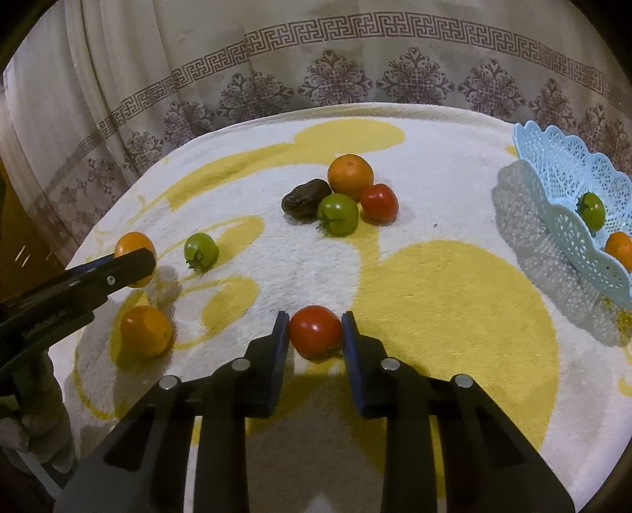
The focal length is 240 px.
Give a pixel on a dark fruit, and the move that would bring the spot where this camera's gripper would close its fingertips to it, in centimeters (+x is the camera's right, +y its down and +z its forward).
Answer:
(305, 197), offset (-0.8, -8.2, 4.8)

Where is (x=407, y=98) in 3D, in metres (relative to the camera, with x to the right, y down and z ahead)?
(0.171, -0.296, 0.351)

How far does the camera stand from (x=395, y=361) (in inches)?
3.08

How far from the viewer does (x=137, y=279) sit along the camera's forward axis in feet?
0.411

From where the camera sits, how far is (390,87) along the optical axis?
1.120 feet

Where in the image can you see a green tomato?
(591, 210)

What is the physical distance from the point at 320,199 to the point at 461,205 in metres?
0.114

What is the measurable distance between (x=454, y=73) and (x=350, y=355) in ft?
1.563

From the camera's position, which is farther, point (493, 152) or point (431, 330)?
point (493, 152)

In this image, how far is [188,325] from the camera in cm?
15.0

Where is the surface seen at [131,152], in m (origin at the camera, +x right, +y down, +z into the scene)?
(-0.472, -0.275, 0.450)

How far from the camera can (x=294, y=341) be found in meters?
0.117

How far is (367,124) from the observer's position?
30.2cm

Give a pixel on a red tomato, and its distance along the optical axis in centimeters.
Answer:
[379, 203], 16.2 centimeters

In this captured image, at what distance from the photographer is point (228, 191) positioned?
0.803ft

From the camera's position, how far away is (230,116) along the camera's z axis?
0.449 meters

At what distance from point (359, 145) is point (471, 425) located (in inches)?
10.91

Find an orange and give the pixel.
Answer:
(620, 249)

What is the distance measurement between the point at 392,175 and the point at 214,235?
0.561 ft

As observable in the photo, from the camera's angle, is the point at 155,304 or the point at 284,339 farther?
the point at 155,304

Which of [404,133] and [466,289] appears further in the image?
[404,133]

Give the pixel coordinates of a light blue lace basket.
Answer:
(569,190)
